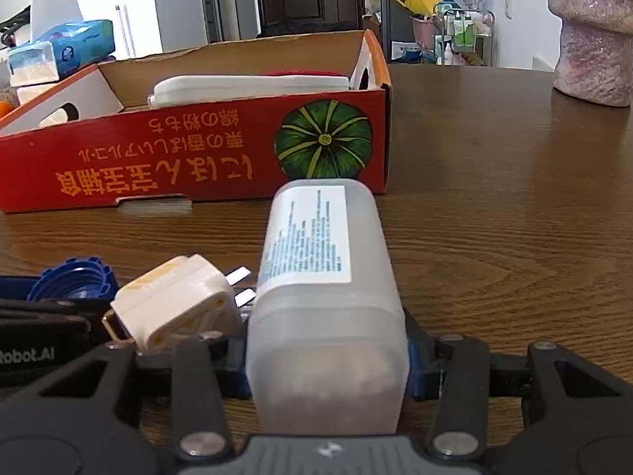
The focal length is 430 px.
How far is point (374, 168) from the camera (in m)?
0.265
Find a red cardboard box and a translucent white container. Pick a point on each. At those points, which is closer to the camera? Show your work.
Red cardboard box: pixel (122, 149), depth ≈ 25.8 cm
Translucent white container: pixel (328, 365), depth ≈ 9.2 cm
Comparison: 9.2 < 25.8
Answer: translucent white container
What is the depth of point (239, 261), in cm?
22.9
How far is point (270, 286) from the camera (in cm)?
10.5
